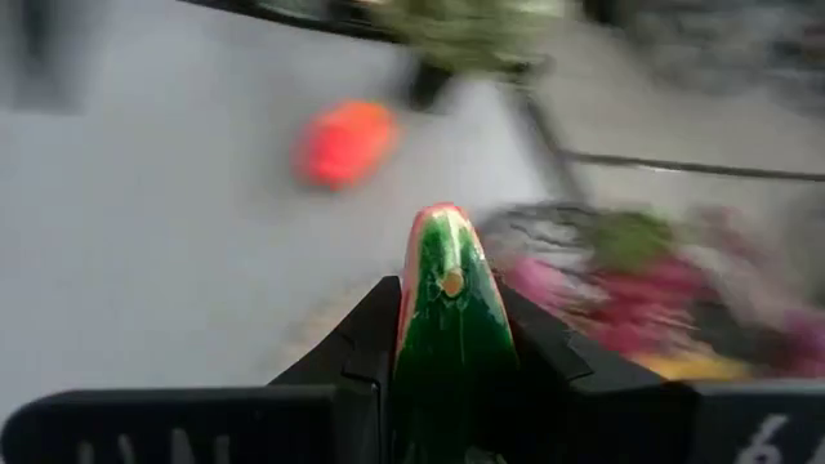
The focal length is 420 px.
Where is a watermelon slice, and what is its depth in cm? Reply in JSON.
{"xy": [456, 356], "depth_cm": 6.9}
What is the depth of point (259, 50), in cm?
46.9
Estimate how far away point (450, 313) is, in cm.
7.0
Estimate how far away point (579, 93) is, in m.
2.308
